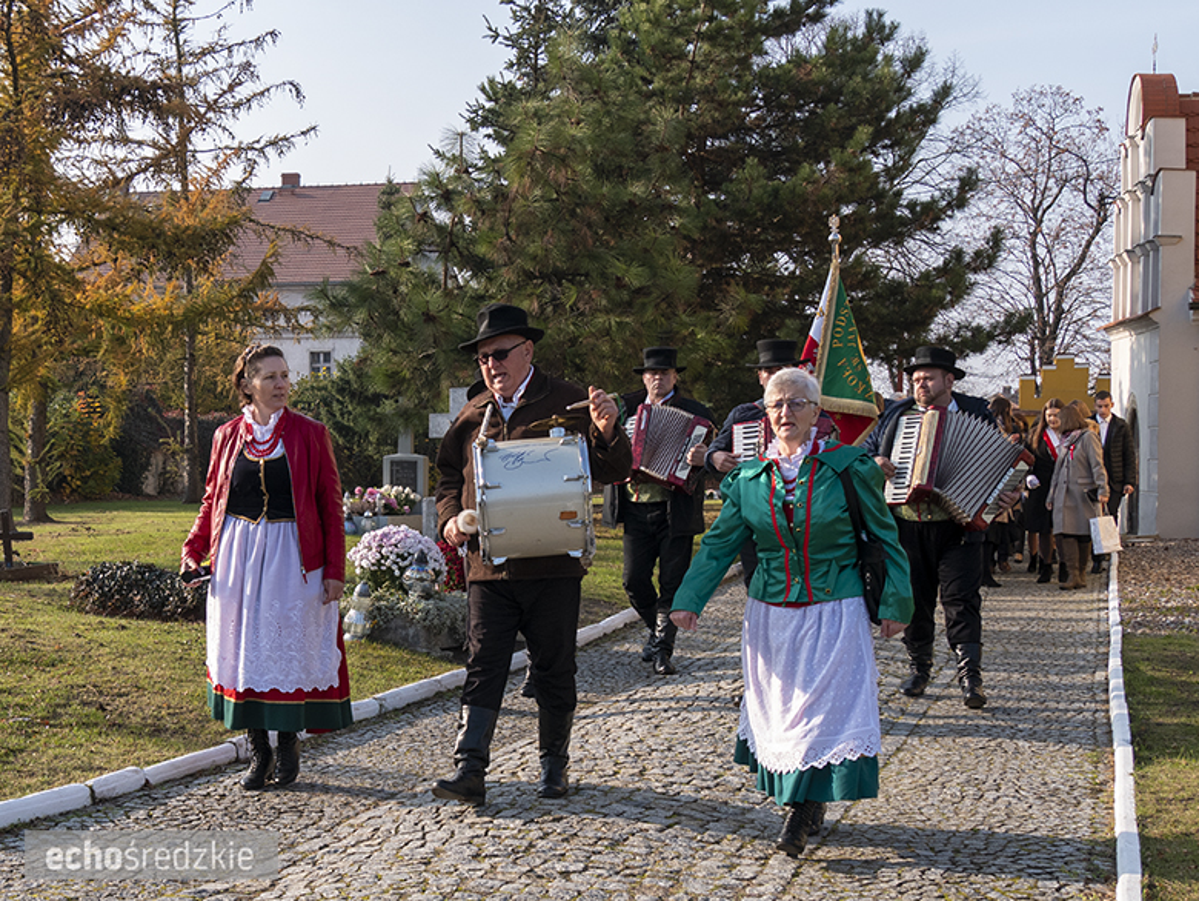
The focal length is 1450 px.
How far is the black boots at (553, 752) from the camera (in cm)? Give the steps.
Edge pixels: (556, 712), (555, 798)
True size ≈ 32.8 cm
Apparent size = sqrt((556 - 555)^2 + (798 - 712)^2) = 86 px
Distance from the camera = focal length * true size / apparent size = 1450 * 32.8 / 86 = 553.0 cm
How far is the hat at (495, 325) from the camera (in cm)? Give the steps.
Edge pixels: (457, 347), (544, 331)
True size ≈ 32.2 cm
Apparent size = sqrt((544 - 457)^2 + (347 - 331)^2) = 88 px
Distance from the camera = focal length * true size / apparent size = 1450 * 32.2 / 88 = 530.6 cm
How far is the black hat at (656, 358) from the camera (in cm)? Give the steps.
Edge pixels: (633, 371), (686, 367)
True size ≈ 30.9 cm
Apparent size = sqrt((686 - 633)^2 + (371 - 367)^2) = 53 px
Distance from the camera = focal length * true size / apparent size = 1450 * 30.9 / 53 = 845.4 cm
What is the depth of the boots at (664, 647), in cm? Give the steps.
Edge pixels: (666, 613), (664, 674)
True size ≈ 35.5 cm
Apparent size = sqrt((666 - 664)^2 + (674 - 613)^2) = 61 px
Distance from the camera = focal length * true size / apparent size = 1450 * 35.5 / 61 = 843.9 cm
